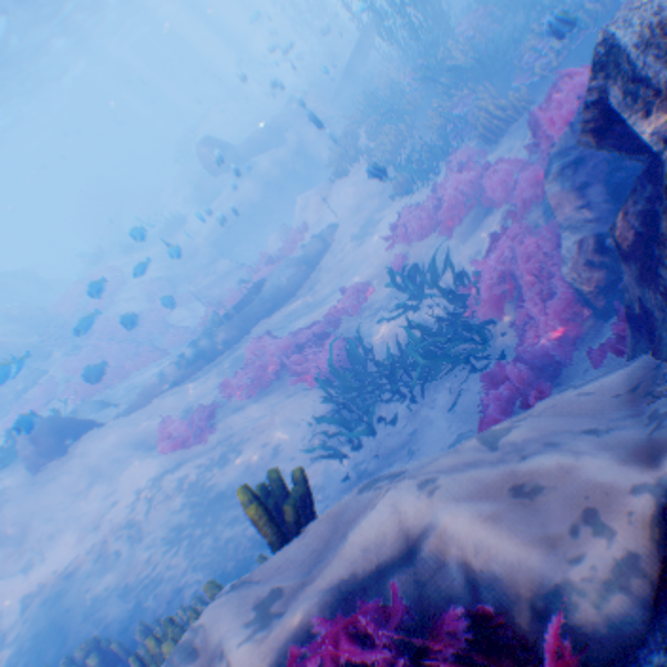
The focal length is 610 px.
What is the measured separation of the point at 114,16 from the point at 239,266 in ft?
132

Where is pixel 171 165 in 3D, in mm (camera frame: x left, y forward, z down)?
(18761, 75886, -19850)

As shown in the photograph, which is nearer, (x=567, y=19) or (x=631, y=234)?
(x=631, y=234)

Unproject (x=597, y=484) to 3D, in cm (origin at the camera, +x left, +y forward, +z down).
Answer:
(-152, 328, 86)

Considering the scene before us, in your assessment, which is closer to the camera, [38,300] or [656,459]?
[656,459]

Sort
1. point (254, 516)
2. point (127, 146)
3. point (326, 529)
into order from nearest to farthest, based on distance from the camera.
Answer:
point (326, 529) < point (254, 516) < point (127, 146)

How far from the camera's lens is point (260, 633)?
3.55 m

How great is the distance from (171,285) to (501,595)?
96.2 feet

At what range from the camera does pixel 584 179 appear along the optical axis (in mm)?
7915

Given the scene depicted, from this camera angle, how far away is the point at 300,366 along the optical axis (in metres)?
13.1

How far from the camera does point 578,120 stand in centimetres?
829

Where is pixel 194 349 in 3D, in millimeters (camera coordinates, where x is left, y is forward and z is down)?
(3648, 16963, 470)

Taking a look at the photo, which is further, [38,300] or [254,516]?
[38,300]

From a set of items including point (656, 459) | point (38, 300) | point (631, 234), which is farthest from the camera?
point (38, 300)

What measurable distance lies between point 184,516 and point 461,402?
19.1 feet

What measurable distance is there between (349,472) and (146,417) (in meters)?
7.21

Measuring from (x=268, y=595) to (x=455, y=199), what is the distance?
10383mm

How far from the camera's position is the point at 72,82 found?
6375 cm

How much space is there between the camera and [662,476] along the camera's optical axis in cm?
313

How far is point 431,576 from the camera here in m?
3.38

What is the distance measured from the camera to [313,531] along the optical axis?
4.28m

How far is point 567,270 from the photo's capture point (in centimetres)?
744

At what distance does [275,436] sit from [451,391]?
13.6ft
